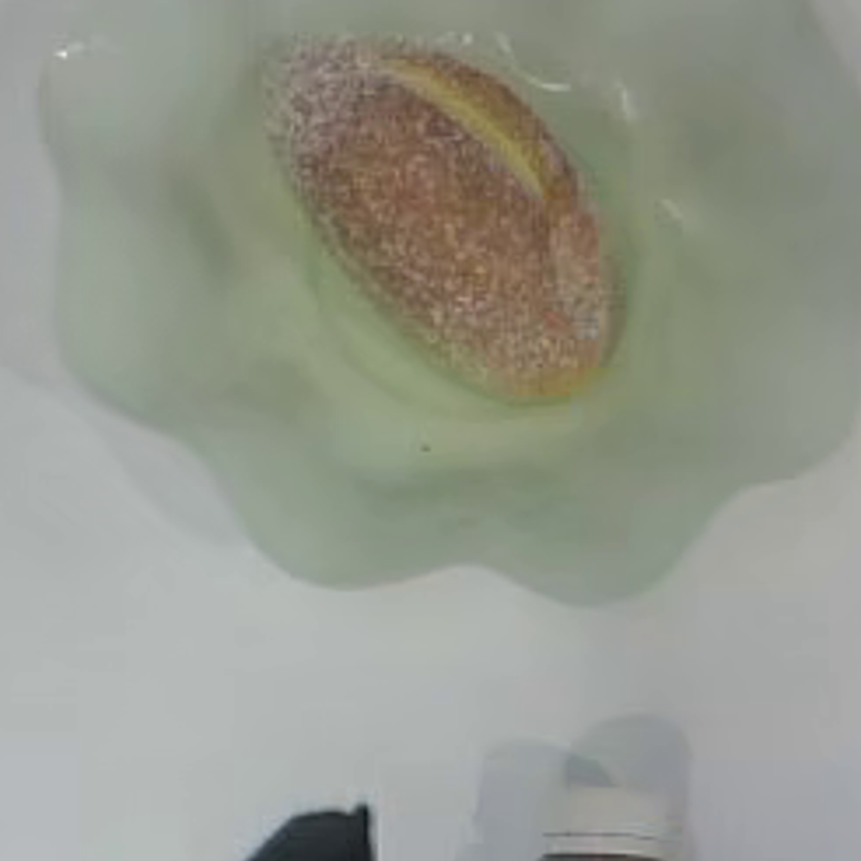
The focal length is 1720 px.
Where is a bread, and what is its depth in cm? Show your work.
Pixel: (428, 176)
Edges: (320, 42), (589, 378)
Span in the image = sqrt((589 - 320)**2 + (378 - 42)**2) = 430 px
Actual span ~ 11.3 cm
Distance from the camera = focal length * actual span / span in the image = 1720 * 11.3 / 430 = 45.2 cm
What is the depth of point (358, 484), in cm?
45.8
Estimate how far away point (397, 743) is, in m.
0.454
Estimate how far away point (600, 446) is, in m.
0.479
